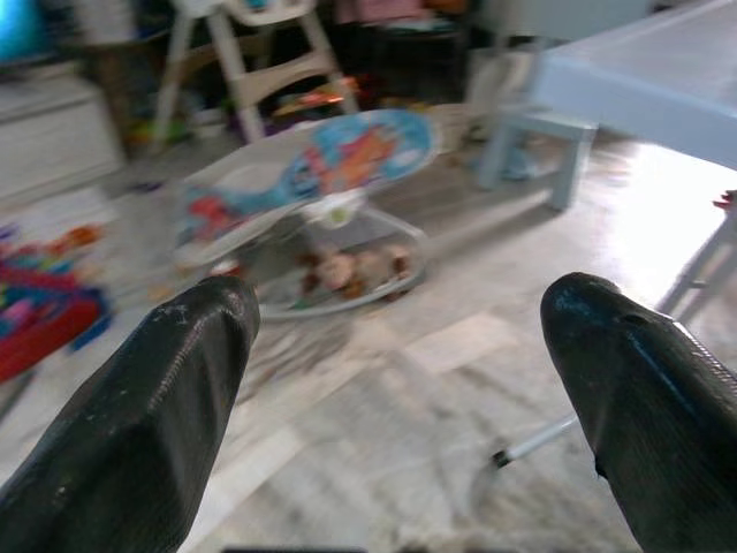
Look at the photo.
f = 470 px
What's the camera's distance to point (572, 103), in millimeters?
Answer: about 437 mm
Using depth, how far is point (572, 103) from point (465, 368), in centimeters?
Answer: about 74.1 cm
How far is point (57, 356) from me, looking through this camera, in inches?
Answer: about 40.9 in
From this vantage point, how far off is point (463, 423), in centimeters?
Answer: about 97.0 cm
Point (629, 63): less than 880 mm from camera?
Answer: yep
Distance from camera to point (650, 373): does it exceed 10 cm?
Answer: nope
